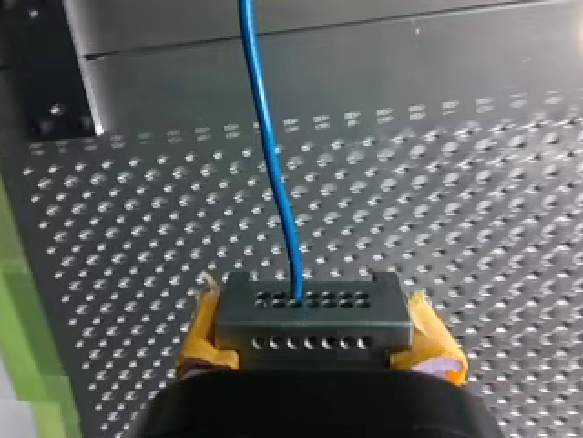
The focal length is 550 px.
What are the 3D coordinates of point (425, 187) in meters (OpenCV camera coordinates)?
(0.087, -0.021, 0.356)

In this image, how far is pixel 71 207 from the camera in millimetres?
397

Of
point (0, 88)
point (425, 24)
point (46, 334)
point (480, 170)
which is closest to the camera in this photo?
point (425, 24)

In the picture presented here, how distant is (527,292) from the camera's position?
370 millimetres

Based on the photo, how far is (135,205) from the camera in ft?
1.294

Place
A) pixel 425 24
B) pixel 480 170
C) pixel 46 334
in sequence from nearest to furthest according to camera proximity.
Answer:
1. pixel 425 24
2. pixel 480 170
3. pixel 46 334

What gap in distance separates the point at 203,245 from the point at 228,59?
12.9 centimetres

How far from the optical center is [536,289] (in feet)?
1.207

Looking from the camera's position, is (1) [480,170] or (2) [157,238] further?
(2) [157,238]

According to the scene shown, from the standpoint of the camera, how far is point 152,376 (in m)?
0.437

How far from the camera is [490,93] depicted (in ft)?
1.092

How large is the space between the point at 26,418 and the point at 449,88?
43.1 centimetres

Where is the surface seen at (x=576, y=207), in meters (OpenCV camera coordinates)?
(0.181, -0.007, 0.347)

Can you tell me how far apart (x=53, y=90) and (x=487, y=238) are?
0.302 metres

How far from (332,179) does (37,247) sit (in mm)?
226

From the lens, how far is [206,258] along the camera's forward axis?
39.6 cm

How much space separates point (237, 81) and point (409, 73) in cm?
10.7

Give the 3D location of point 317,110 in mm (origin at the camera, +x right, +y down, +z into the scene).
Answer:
(17, -69, 351)

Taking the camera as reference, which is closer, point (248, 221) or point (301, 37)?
point (301, 37)

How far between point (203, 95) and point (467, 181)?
17.9 centimetres

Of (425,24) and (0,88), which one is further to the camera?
(0,88)

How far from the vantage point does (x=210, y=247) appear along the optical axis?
392 millimetres

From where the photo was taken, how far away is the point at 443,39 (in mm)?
327
